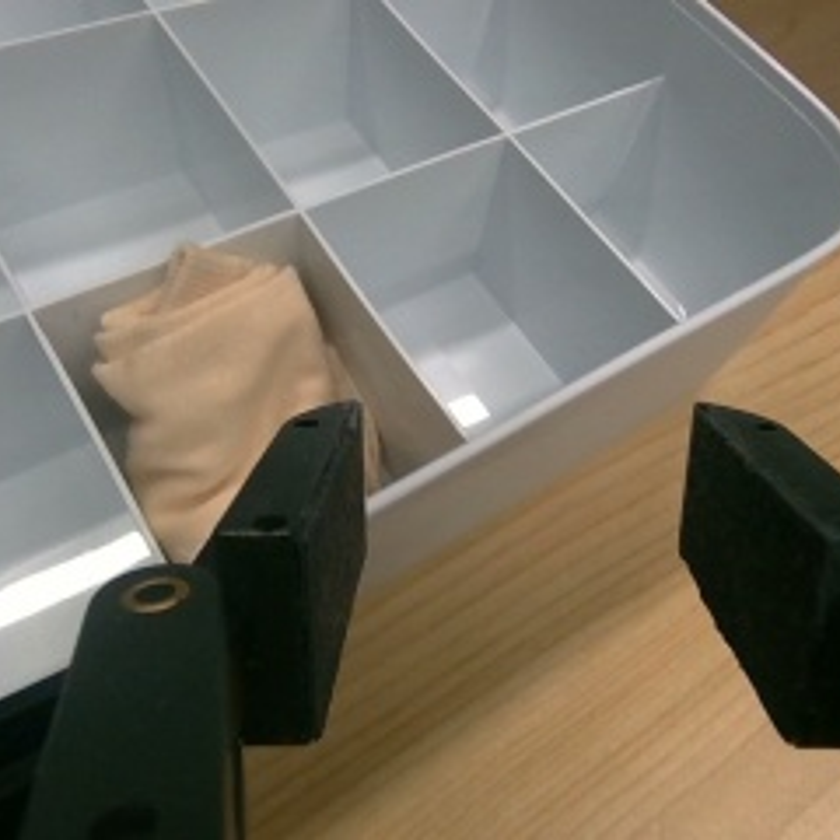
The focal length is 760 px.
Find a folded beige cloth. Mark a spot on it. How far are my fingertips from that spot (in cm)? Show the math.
Where the fingertips would meet: pixel (520, 471), depth ≈ 11.4 cm
Folded beige cloth: pixel (211, 376), depth ≈ 16.0 cm
Forward = object depth − fingertip depth = 16.0 − 11.4 = 4.6 cm
Right of the fingertips ≈ -6.1 cm
Down from the fingertips ≈ -1.7 cm
Distance = √(forward² + right² + down²) = √(4.6² + (-6.1)² + (-1.7)²) = 7.8 cm
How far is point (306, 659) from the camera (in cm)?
7.4
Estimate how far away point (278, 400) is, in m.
0.173
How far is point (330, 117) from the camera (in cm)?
26.5
